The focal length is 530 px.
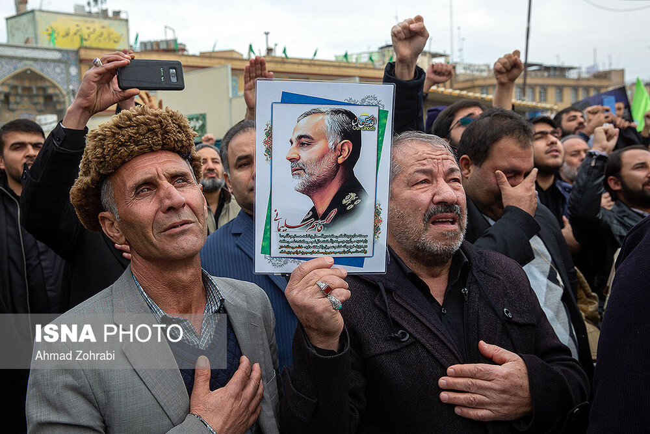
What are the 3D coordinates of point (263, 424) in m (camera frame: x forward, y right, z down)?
(1.76, -0.21, 0.69)

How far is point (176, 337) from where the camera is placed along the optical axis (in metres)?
1.74

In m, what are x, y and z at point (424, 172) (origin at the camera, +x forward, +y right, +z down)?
(2.09, 0.39, -0.18)

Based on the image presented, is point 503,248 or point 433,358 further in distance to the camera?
point 503,248

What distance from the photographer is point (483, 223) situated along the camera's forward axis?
2914 millimetres

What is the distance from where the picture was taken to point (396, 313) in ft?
6.12

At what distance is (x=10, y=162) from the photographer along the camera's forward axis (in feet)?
12.5

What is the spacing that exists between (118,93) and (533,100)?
62.4m

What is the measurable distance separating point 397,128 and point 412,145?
87 cm

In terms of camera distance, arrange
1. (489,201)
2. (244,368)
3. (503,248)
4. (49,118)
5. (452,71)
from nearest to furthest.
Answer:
(244,368), (503,248), (489,201), (452,71), (49,118)

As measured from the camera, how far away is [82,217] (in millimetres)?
1907

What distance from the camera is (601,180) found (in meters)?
3.76

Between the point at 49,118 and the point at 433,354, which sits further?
the point at 49,118

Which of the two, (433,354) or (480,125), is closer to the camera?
(433,354)

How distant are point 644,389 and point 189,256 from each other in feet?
4.37

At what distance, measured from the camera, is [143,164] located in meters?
1.76

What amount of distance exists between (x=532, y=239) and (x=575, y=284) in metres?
0.49

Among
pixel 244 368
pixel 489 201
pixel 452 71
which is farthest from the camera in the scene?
pixel 452 71

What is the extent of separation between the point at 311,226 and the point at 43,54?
29.3 meters

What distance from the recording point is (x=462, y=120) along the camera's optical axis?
3.86m

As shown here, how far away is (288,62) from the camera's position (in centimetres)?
3127

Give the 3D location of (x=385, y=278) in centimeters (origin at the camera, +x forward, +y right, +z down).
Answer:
(196, 23, 23)

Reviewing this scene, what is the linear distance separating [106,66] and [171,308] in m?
1.06
